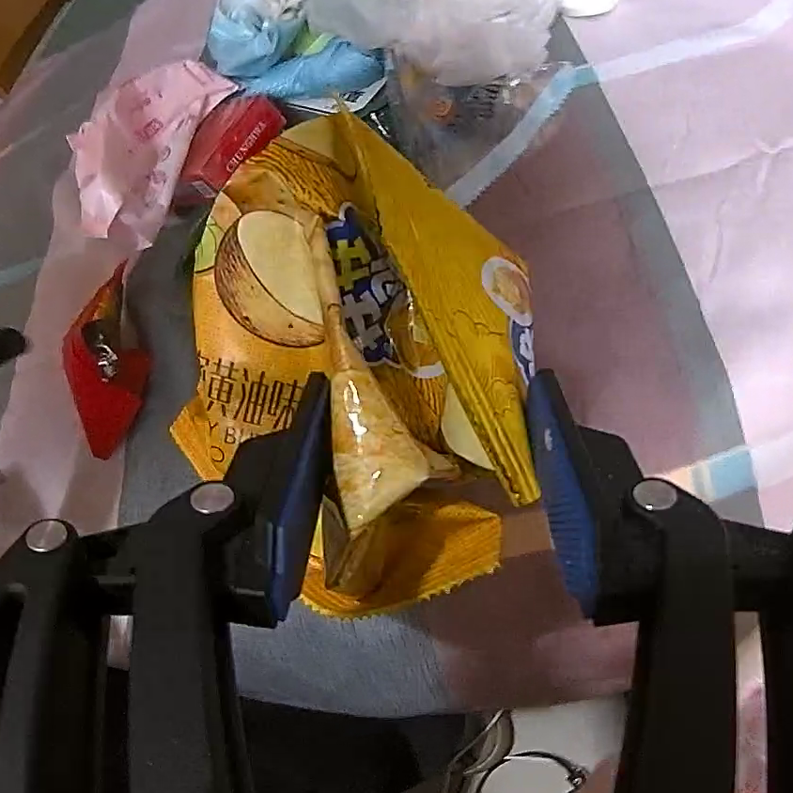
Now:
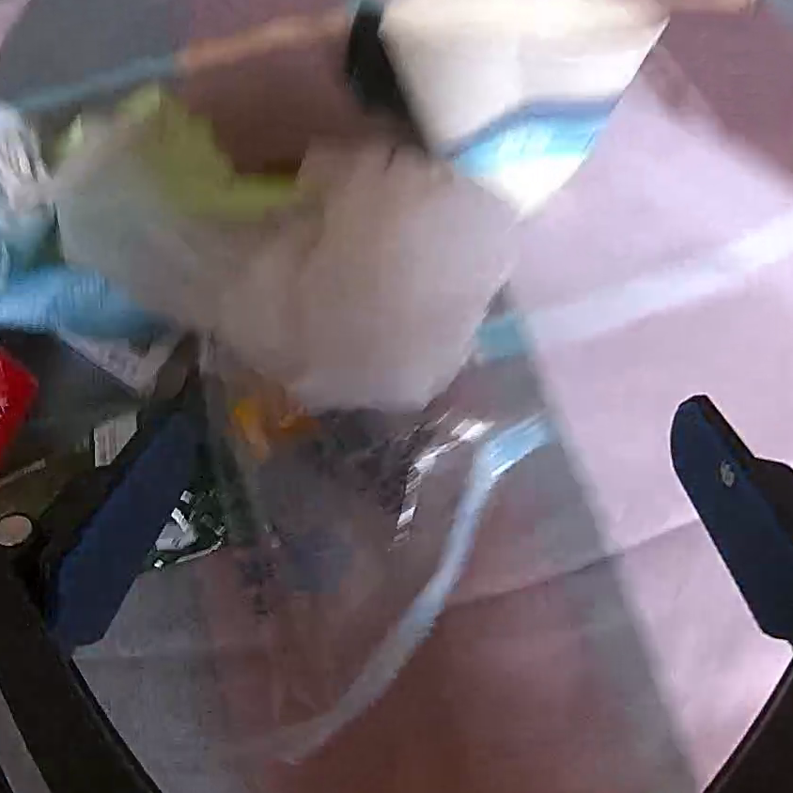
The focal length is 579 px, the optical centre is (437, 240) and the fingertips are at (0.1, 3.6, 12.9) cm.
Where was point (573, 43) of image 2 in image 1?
out of view
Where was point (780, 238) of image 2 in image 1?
[781, 8]
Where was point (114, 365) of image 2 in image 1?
[334, 111]
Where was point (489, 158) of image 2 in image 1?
out of view
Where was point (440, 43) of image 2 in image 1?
out of view
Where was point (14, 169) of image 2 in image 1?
out of view
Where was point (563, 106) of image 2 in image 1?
out of view
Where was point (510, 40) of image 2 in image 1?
out of view
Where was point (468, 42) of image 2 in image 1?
out of view
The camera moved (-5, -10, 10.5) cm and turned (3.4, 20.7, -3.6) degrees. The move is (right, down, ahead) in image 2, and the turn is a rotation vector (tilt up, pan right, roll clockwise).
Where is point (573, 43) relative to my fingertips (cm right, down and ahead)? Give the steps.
Same point in image 1: out of view, so can't triangulate
Depth: about 17.4 cm
Right of the camera: about 4.3 cm
Down from the camera: about -6.3 cm
Offset = (right, down, depth) - fingertips = (4.3, -6.3, 17.4) - (0.1, 3.6, 12.9) = (4.2, -9.9, 4.5) cm
If I closed now, would that point be between the fingertips? no
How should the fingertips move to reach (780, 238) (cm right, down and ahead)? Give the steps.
Same point in image 1: (781, 8)
Lens distortion: too large to triangulate
Depth: about 21.1 cm
Right of the camera: about 14.3 cm
Down from the camera: about -0.1 cm
Offset = (right, down, depth) - fingertips = (14.3, -0.1, 21.1) - (0.1, 3.6, 12.9) = (14.2, -3.7, 8.2) cm
If I closed now, would that point be between the fingertips? no
